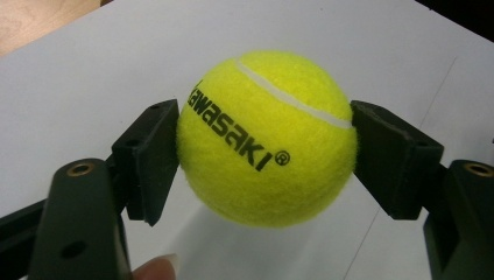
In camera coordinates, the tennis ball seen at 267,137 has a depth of 8.2 centimeters.
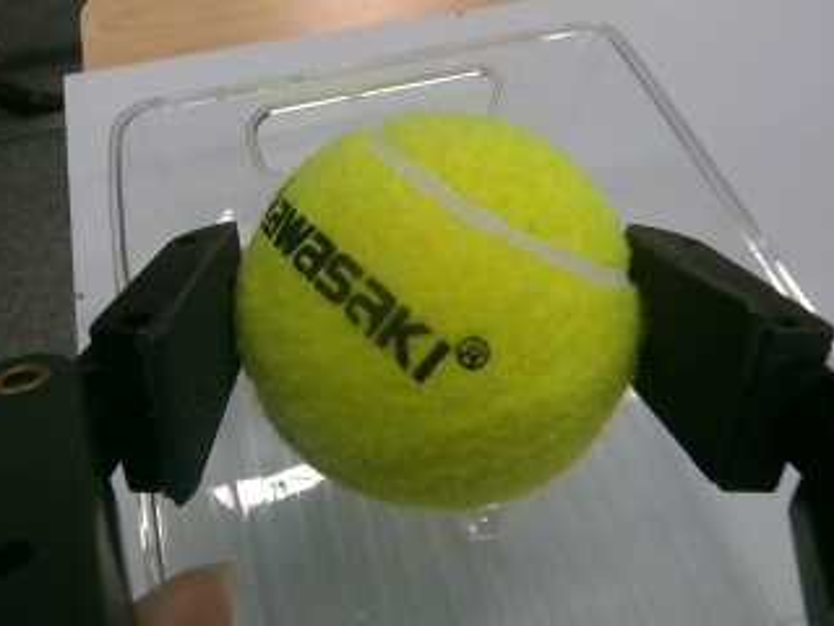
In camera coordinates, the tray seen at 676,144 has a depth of 26.0 centimeters.
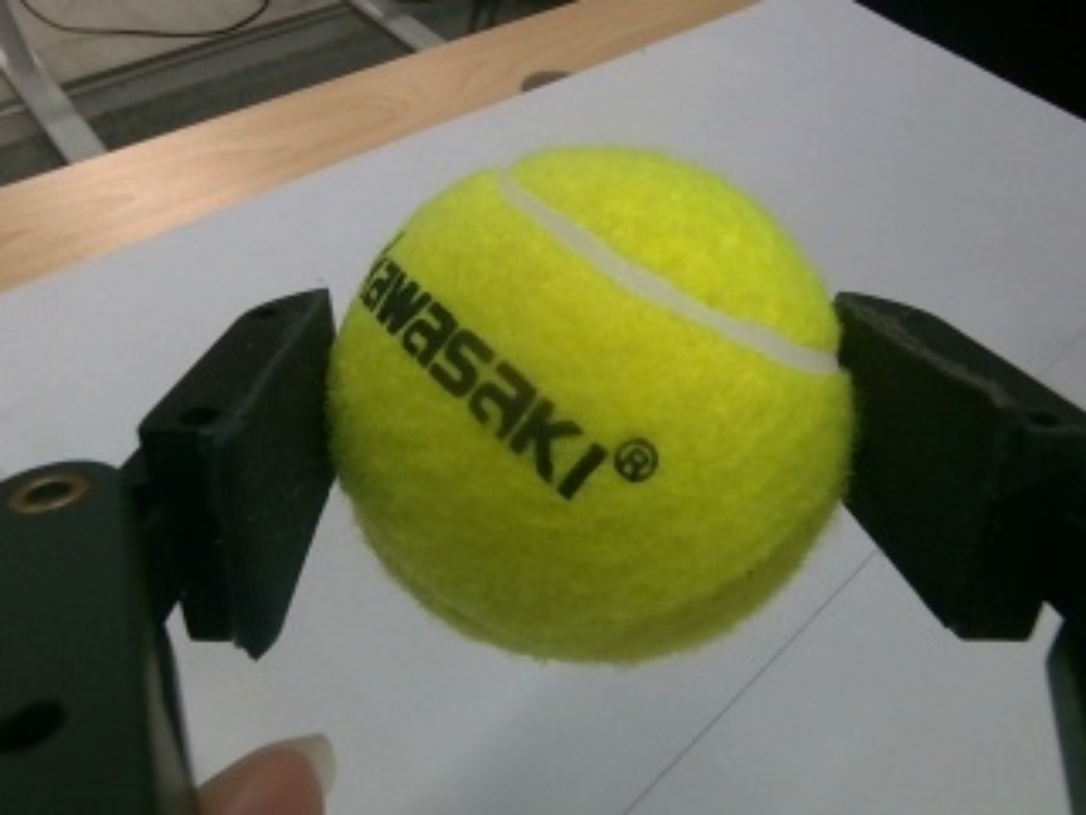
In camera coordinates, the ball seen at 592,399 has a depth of 8.2 centimeters.
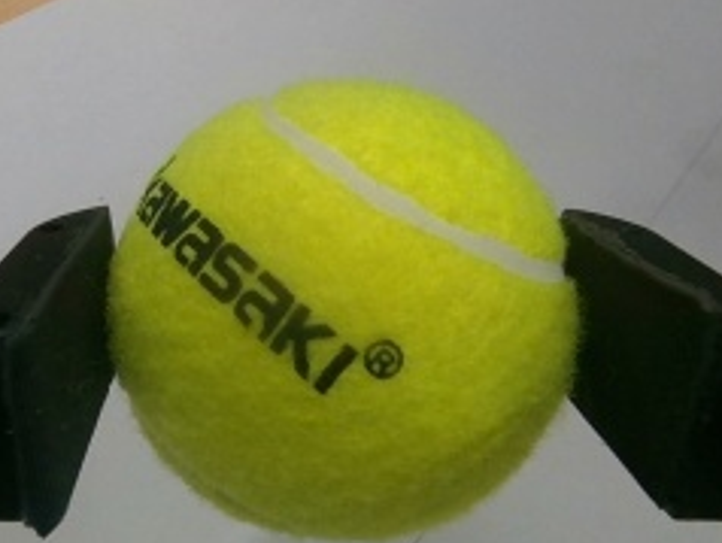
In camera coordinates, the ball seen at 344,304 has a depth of 8.2 centimeters.
